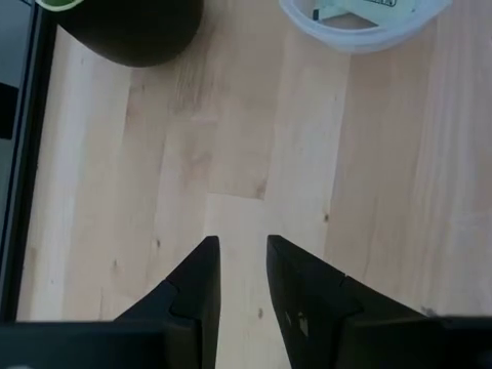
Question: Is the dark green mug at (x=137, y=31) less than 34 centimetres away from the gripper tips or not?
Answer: Yes

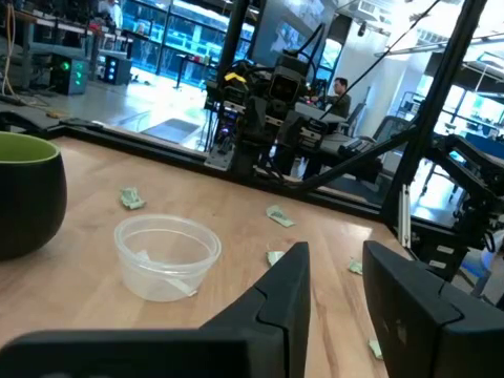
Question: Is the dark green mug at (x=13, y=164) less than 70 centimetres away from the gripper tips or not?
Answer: Yes

